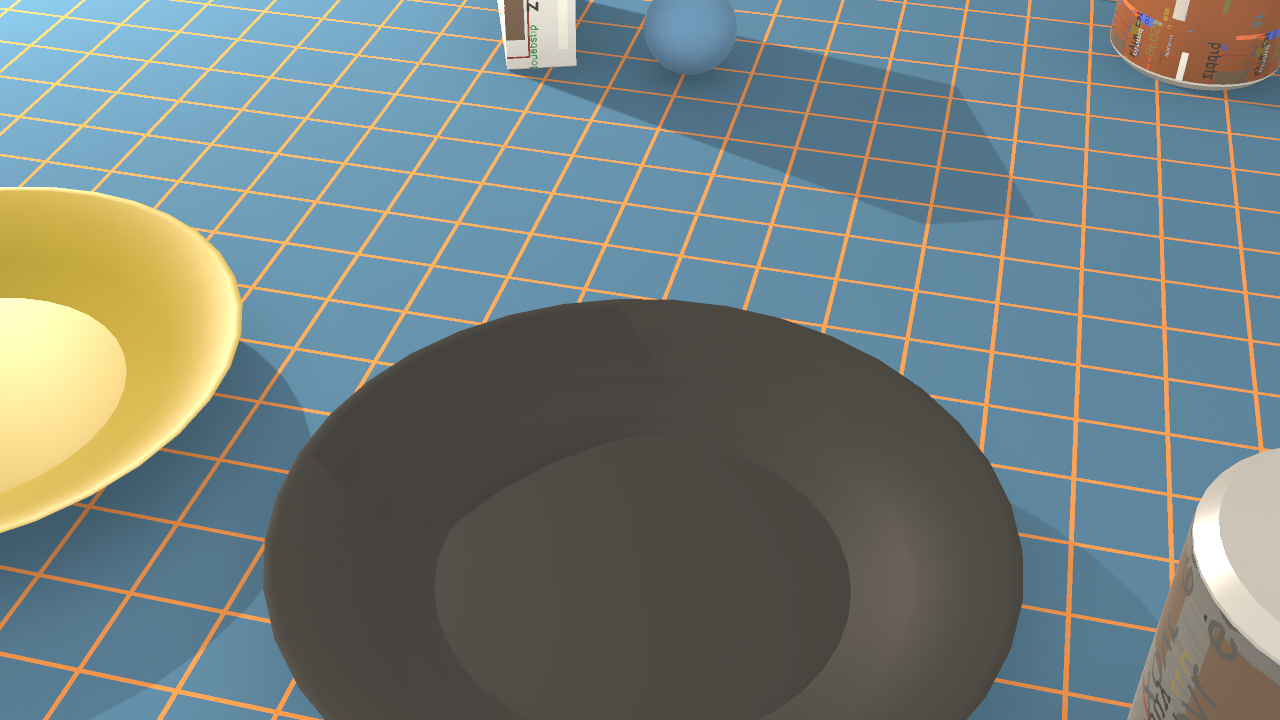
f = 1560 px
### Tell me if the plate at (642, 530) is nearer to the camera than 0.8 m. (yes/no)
Yes.

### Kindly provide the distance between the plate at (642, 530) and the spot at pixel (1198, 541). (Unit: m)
Approximately 0.183 m.

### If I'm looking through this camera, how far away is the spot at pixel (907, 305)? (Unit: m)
Approximately 0.548 m.

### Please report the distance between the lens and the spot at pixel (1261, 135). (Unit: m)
Approximately 0.642 m.

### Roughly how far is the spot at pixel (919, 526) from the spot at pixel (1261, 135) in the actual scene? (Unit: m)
Approximately 0.300 m.

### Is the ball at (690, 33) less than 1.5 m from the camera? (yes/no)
Yes.

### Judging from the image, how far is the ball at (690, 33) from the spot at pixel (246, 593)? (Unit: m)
Approximately 0.320 m.

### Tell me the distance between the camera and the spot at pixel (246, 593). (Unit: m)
Approximately 0.439 m.

